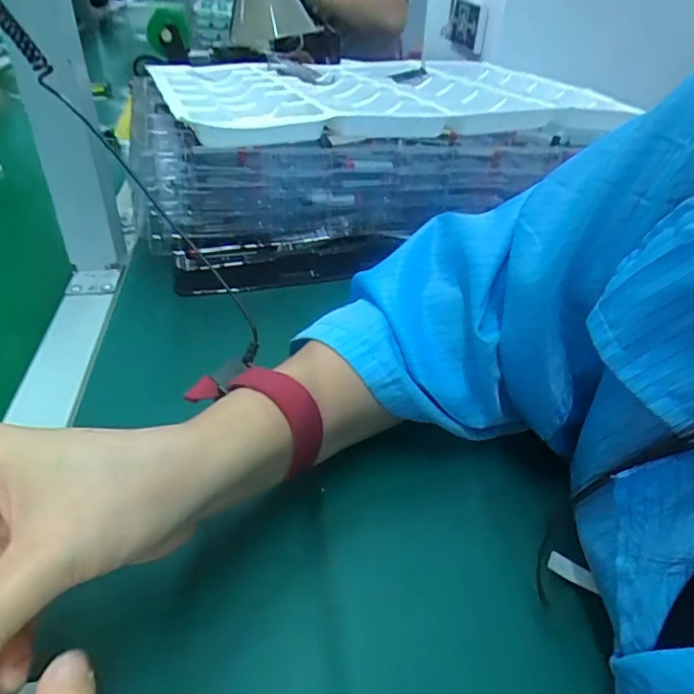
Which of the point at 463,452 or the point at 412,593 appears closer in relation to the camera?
the point at 412,593

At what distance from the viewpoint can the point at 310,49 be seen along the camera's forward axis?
971 mm

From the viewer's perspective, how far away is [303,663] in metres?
0.26

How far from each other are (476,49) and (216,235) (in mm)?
1622

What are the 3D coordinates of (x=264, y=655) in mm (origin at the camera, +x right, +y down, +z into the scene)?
(-38, 143, 253)

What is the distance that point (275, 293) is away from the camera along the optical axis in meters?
0.48

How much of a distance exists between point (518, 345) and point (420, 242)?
0.290 feet

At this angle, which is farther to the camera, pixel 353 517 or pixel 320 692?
pixel 353 517

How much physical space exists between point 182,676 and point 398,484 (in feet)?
0.46

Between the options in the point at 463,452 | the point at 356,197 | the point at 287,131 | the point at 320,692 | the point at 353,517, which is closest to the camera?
the point at 320,692

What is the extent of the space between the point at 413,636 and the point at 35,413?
15.15 inches

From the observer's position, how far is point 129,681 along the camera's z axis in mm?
232

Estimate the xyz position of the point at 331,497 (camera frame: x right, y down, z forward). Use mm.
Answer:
(-9, 81, 294)

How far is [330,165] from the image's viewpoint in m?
0.47

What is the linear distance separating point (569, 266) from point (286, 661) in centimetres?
22.3

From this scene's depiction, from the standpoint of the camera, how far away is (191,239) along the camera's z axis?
1.544ft

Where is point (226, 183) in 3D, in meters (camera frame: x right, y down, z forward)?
(-0.100, -0.136, 0.454)

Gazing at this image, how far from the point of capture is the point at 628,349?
0.661 ft

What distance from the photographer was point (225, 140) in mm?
405

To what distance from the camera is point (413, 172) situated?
493 mm

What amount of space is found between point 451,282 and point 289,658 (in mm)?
208

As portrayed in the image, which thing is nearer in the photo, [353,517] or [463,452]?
[353,517]

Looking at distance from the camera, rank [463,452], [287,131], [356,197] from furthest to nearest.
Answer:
1. [356,197]
2. [287,131]
3. [463,452]
